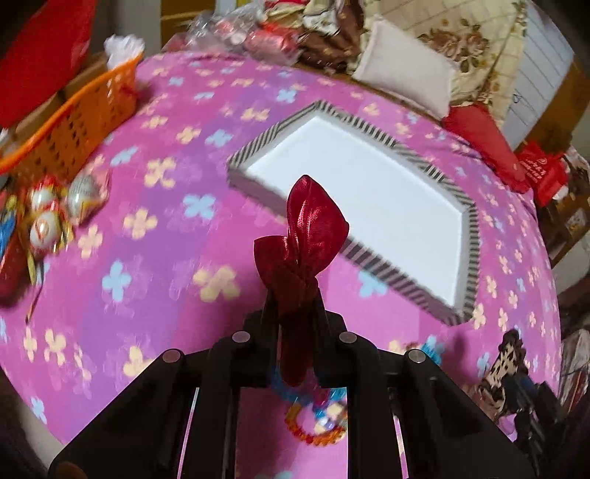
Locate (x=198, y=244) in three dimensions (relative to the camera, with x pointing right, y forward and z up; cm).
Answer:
(-9.4, 21.6, -0.3)

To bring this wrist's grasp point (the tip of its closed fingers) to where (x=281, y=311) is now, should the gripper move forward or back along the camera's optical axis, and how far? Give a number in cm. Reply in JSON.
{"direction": "back", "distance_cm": 2.7}

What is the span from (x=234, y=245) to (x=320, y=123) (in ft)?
0.854

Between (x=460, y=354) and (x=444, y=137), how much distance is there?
1.677 feet

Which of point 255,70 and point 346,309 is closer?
point 346,309

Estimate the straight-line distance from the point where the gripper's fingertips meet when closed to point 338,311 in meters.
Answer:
0.097

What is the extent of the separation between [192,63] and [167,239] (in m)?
0.546

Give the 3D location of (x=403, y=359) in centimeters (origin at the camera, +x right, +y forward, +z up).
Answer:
(4.0, 6.6, -4.2)

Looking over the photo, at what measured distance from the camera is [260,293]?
205 millimetres

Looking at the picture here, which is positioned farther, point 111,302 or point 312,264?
point 111,302

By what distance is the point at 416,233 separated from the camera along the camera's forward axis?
274 mm

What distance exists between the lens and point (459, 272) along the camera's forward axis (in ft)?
0.832

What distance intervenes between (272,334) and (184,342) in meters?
0.135

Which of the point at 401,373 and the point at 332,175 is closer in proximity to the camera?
the point at 401,373

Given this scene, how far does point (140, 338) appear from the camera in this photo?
0.159m

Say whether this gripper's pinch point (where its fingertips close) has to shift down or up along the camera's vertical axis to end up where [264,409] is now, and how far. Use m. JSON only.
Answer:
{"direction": "down", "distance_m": 0.109}

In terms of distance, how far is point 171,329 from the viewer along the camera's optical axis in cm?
17.1

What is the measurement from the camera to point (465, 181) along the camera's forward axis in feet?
1.296

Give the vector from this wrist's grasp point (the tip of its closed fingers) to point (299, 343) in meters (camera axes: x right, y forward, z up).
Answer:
(0.004, -0.028, -0.015)

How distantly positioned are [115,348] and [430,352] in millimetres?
329

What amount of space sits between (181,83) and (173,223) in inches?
14.66

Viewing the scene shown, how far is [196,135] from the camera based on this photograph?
295 mm

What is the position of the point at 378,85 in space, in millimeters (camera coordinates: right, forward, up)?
(308, 626, 553)

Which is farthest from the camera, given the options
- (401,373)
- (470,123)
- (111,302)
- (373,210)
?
(470,123)

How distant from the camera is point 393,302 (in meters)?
0.223

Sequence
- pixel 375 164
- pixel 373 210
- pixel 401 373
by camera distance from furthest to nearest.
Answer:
pixel 375 164, pixel 373 210, pixel 401 373

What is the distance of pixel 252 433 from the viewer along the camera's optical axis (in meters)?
0.140
